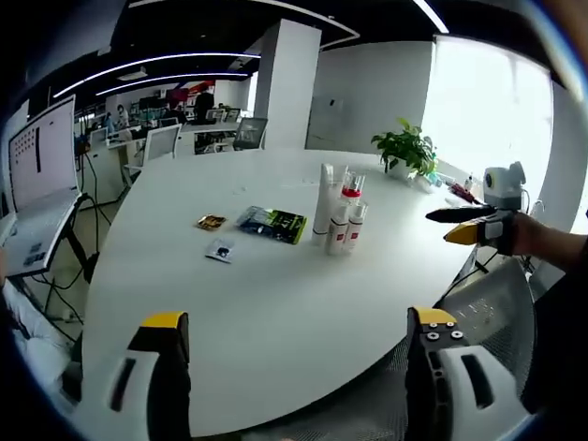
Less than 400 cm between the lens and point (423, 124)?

yes

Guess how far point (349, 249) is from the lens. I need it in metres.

The camera is 0.407 m from point (349, 249).

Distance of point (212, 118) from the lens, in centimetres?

That's 314.7 cm.

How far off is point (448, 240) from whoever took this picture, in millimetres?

Roughly 187 mm from the viewpoint.

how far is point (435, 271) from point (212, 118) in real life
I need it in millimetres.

About 3928 mm apart.

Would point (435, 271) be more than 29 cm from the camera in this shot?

yes

